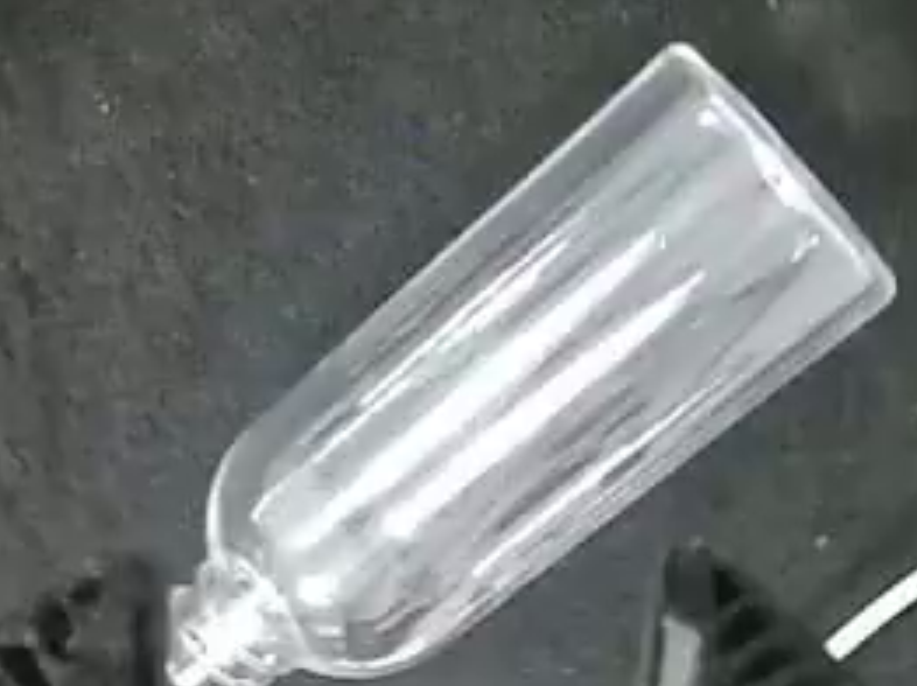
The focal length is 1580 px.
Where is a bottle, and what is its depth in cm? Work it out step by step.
Position in the image: (663, 274)
Opposite edges: (385, 303), (586, 537)
Size in the image = √((586 - 385)² + (537 - 303)²) = 308 px
Physical size ≈ 4.5 cm
Distance = focal length × physical size / size in the image = 1580 × 4.5 / 308 = 23.1 cm
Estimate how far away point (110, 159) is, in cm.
23.1
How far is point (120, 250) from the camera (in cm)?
23.6
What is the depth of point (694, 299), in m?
0.22
